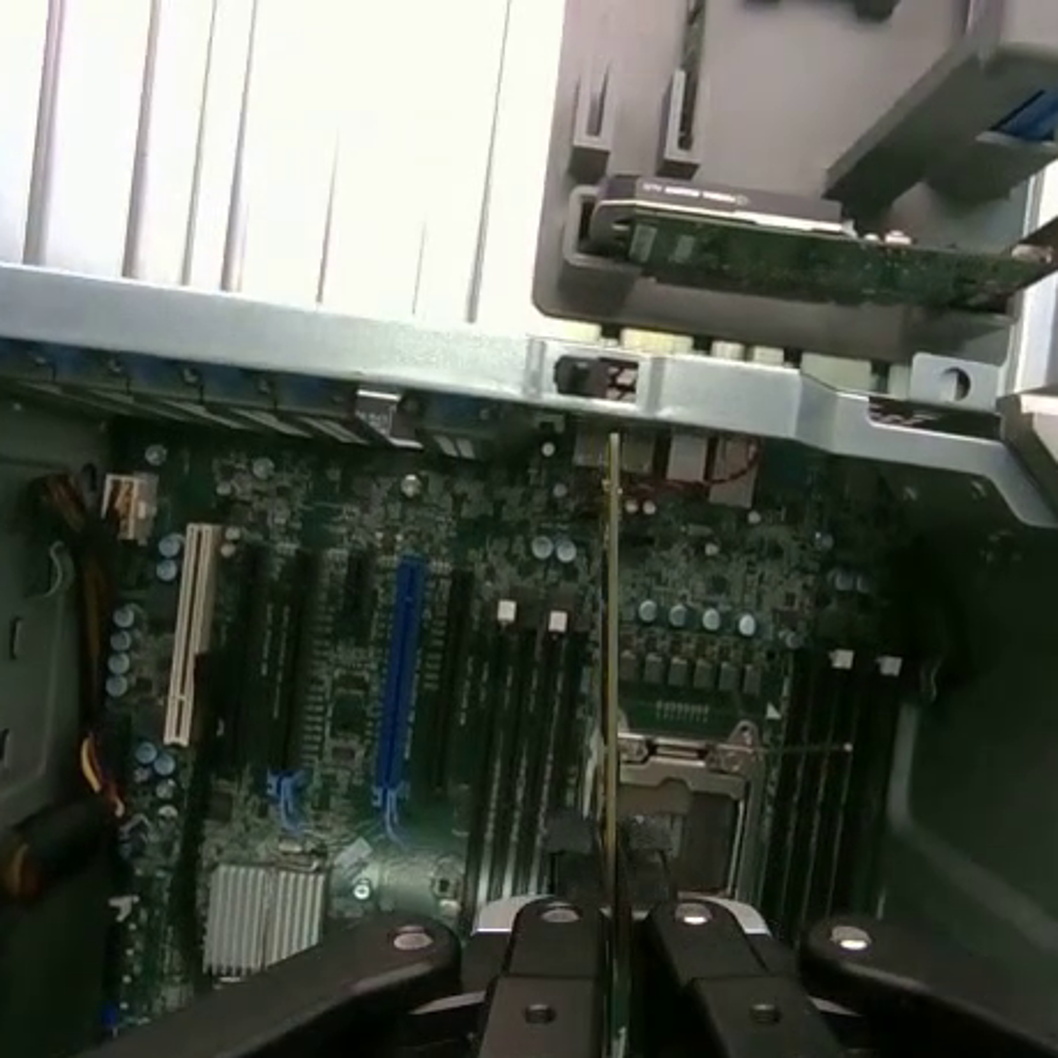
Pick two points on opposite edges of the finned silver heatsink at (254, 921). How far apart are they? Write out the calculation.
Actual size ~ 4.6 cm
Opposite edges: (206, 918), (321, 926)
Apparent size = sqrt((321 - 206)**2 + (926 - 918)**2) = 115 px
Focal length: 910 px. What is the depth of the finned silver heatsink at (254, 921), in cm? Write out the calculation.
Distance = focal length * actual size / apparent size = 910 * 4.6 / 115 = 36.4 cm
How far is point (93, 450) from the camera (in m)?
0.339
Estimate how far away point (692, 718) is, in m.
0.377
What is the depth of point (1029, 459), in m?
0.240
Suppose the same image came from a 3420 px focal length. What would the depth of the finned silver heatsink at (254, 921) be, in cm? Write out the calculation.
Distance = focal length * actual size / apparent size = 3420 * 4.6 / 115 = 136.8 cm
